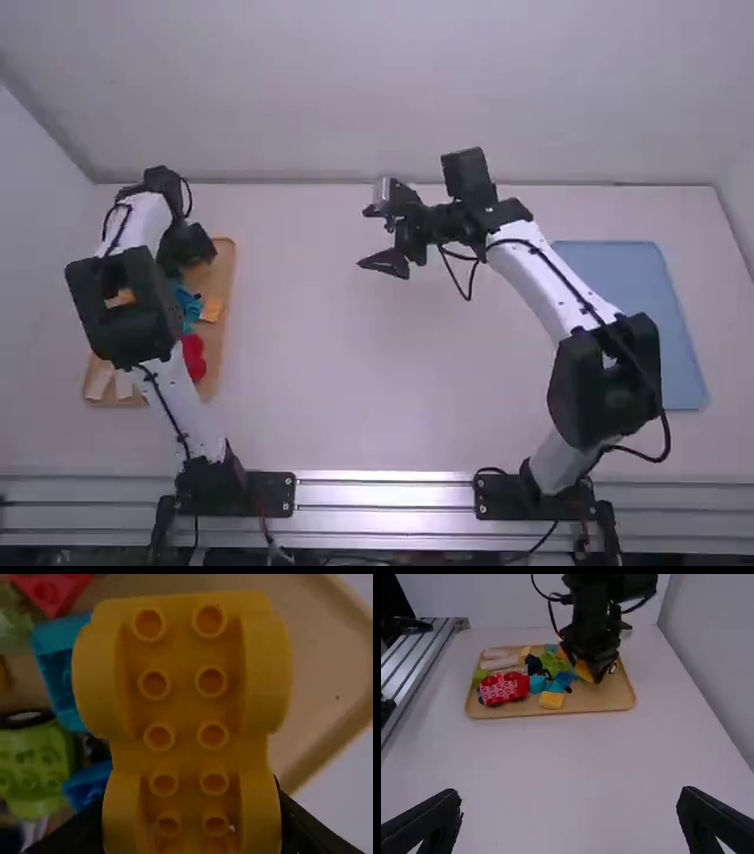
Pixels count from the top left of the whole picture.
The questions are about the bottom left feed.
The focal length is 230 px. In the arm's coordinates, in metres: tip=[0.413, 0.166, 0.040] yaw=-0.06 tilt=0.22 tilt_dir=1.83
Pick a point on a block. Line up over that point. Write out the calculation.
Block: at (187, 706)
Spot straight below the gripper: (192, 798)
Gap right in the picture ≈ 0.000 m
Gap up in the picture ≈ 0.043 m
Picture right, in the arm's axes = (cos(yaw), sin(yaw)) = (cos(-0.06), sin(-0.06)) = (0.998, -0.060)
Picture up, in the arm's axes = (-sin(yaw), cos(yaw)) = (0.060, 0.998)
Move = gap right * picture right + gap up * picture up = 0.000 * (0.998, -0.060) + 0.043 * (0.060, 0.998) = (0.003, 0.043) m
Goal = tip + move = (0.413, 0.166) + (0.003, 0.043) = (0.416, 0.209) m
Length of the move = sqrt(0.003^2 + 0.043^2) = 0.043 m
Lined up before moving (within 0.02 m)? 0.043 >= 0.02, so no
